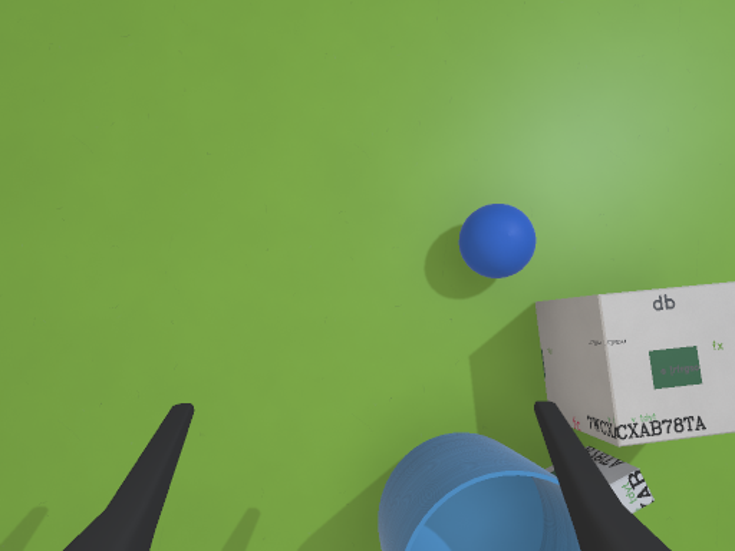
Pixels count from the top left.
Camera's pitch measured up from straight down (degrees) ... 7 deg
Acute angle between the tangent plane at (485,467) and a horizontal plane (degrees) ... 90 deg
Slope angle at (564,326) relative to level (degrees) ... 90 deg
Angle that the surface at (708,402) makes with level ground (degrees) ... 0 deg
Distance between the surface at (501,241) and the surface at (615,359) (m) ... 0.08 metres
